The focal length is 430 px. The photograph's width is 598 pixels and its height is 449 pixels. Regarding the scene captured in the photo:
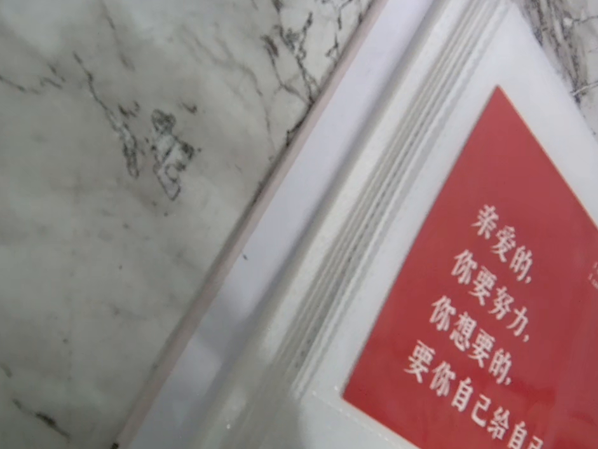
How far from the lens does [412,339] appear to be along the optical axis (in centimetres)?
11.7

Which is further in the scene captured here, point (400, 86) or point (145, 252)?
point (400, 86)

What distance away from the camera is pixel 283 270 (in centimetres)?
11.1

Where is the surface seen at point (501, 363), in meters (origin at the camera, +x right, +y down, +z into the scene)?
(0.061, 0.040, 0.134)

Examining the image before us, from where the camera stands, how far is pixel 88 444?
0.283ft

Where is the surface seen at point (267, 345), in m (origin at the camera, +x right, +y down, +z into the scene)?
(-0.008, 0.028, 0.103)

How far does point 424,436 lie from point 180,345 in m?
0.073

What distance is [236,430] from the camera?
9.7 cm

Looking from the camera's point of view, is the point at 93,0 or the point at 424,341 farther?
the point at 424,341

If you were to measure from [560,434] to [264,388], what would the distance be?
113 millimetres

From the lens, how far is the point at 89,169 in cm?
8.8

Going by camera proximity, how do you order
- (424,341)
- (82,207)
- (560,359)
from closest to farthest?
(82,207) → (424,341) → (560,359)

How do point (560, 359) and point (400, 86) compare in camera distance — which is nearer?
point (400, 86)

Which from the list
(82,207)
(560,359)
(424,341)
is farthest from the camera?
(560,359)

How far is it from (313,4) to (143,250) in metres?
0.074

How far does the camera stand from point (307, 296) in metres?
0.107

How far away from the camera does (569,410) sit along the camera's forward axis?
0.498 feet

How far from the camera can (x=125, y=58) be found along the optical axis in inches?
3.62

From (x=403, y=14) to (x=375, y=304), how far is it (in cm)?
7.8

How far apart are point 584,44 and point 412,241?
119 millimetres

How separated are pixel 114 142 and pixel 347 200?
0.059 m

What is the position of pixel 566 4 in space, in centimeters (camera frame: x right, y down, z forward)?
(9.6, -7.4, 17.2)

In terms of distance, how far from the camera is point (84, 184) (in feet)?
0.286
